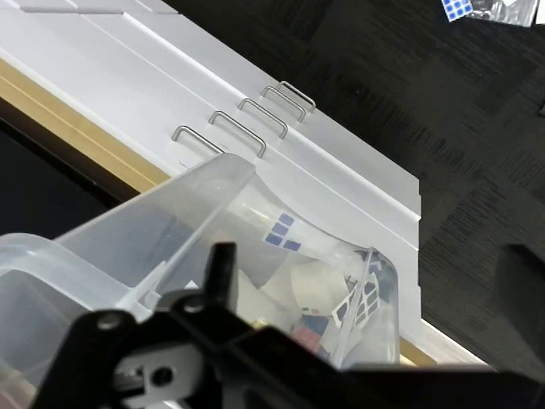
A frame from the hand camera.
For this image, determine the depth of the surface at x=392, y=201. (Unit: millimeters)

1027 millimeters or so.

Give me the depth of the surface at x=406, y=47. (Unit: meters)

The camera is 1.296 meters from the surface at x=406, y=47.

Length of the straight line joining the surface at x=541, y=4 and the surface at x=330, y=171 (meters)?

Around 0.706 meters.

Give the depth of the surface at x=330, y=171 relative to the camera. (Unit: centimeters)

97.2 centimeters from the camera.

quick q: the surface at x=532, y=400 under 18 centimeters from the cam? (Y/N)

Y

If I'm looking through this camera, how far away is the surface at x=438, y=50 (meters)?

Estimated at 1.276 meters.

